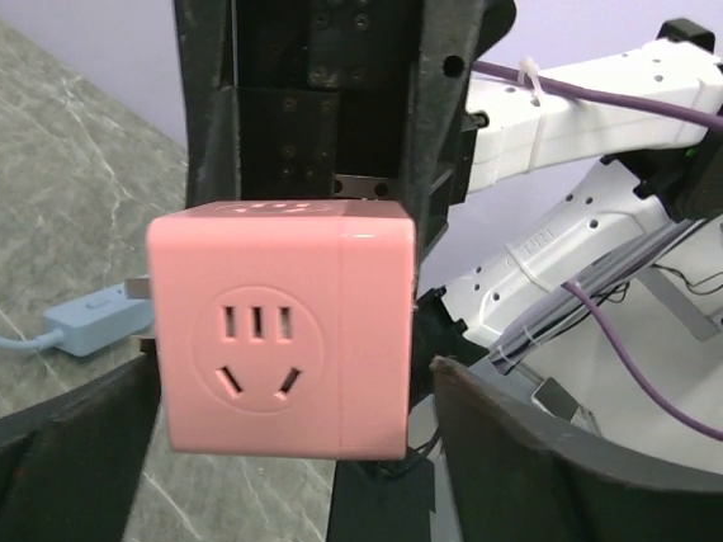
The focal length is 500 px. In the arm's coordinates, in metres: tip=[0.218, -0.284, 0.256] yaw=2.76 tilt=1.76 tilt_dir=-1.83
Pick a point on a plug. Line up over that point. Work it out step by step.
Plug: pixel (102, 317)
Going straight down, the gripper lands: below the image
Offset right in the image ≈ -0.062 m
Offset up in the image ≈ 0.182 m
Image right, in the arm's axes = (cos(yaw), sin(yaw)) = (cos(2.76), sin(2.76)) = (-0.928, 0.372)
Image up, in the arm's axes = (-sin(yaw), cos(yaw)) = (-0.372, -0.928)
Move = offset right × image right + offset up × image up = -0.062 × (-0.928, 0.372) + 0.182 × (-0.372, -0.928) = (-0.010, -0.192) m
Goal = tip + move = (0.218, -0.284) + (-0.010, -0.192) = (0.208, -0.476) m
Length of the move = √((-0.010)² + (-0.192)²) = 0.192 m
Lined up before moving (within 0.02 m)? 0.192 ≥ 0.02, so no
